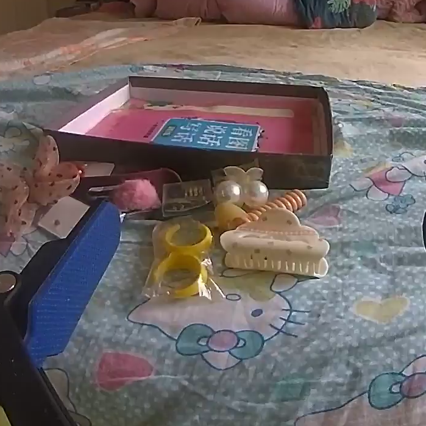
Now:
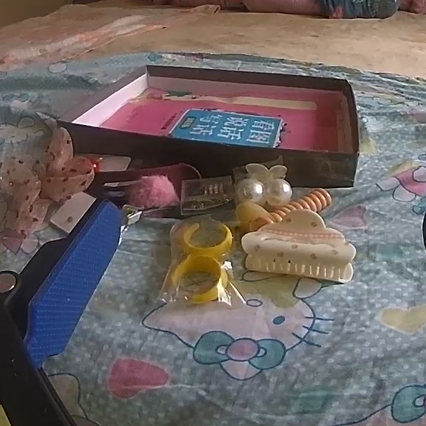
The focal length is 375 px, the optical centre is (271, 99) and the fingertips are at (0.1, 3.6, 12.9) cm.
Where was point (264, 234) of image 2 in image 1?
[242, 232]
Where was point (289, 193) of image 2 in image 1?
[265, 194]
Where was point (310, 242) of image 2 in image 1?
[285, 239]
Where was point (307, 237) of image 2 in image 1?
[282, 234]
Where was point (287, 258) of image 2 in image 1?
[263, 254]
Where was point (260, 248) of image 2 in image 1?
[238, 245]
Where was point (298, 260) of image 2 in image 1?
[274, 256]
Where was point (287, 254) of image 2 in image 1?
[264, 250]
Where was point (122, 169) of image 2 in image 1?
[106, 174]
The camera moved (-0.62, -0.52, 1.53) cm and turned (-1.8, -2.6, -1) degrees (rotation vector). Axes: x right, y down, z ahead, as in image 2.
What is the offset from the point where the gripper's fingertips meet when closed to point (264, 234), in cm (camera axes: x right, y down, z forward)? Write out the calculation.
Match in image 1: (242, 232)
Lens distortion: small
Corrected for the turn = (242, 232) rotated by (1.8, 2.6, 1) degrees = (257, 218)
Disparity in y = 218 - 234 = -16 px
Pixels from centre = 218 - 99 = 119 px
Depth = (focal length · move down - pixels from centre · move ahead) / disparity = (375 · (-0.52) - 119 · 1.53) / (-16) = (-195 - 182.07) / (-16) = -377.07 / (-16) = 23.6 cm
Right of the camera ≈ -0.4 cm
Down from the camera ≈ 8.9 cm
Offset = (right, down, depth) - fingertips = (-0.4, 8.9, 23.6) - (0.1, 3.6, 12.9) = (-0.5, 5.3, 10.7) cm
Is that point where the fingertips would close? no
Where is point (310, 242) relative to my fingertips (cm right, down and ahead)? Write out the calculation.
Match in image 1: (285, 239)
Lens distortion: small
Corrected for the turn = (285, 239) rotated by (1.8, 2.6, 1) degrees = (300, 226)
Disparity in y = 226 - 242 = -16 px
Pixels from centre = 226 - 99 = 127 px
Depth = (focal length · move down - pixels from centre · move ahead) / disparity = (375 · (-0.52) - 127 · 1.53) / (-16) = (-195 - 194.31) / (-16) = -389.31 / (-16) = 24.3 cm
Right of the camera ≈ 2.7 cm
Down from the camera ≈ 9.8 cm
Offset = (right, down, depth) - fingertips = (2.7, 9.8, 24.3) - (0.1, 3.6, 12.9) = (2.6, 6.2, 11.4) cm
Is that point where the fingertips would close? no
